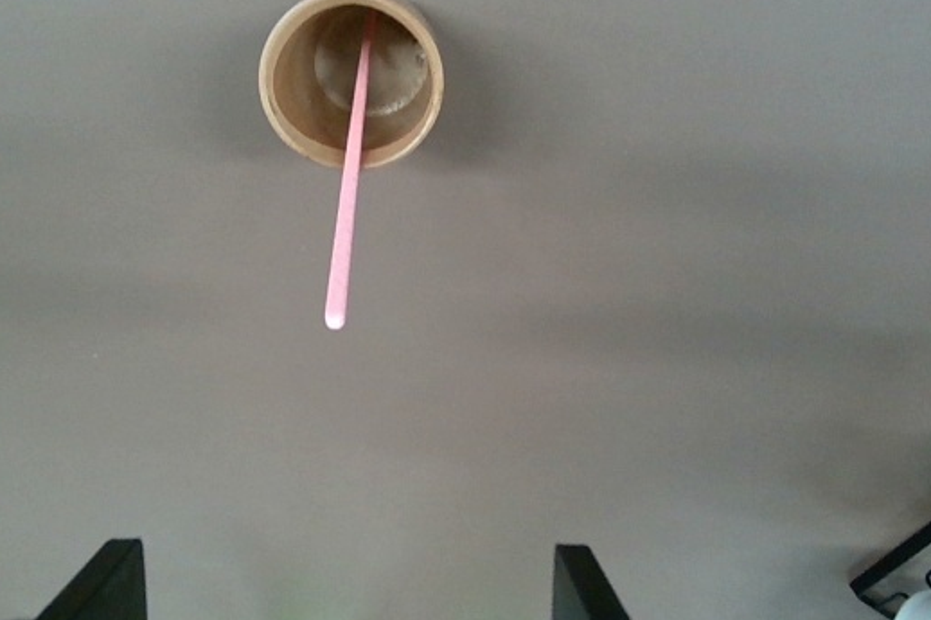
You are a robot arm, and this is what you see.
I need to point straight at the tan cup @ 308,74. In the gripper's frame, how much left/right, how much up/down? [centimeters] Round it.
left 4 centimeters; up 16 centimeters
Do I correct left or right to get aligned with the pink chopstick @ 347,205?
left
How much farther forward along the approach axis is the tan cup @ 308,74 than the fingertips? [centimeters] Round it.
26 centimeters
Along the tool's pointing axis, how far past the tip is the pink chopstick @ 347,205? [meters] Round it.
0.16 meters
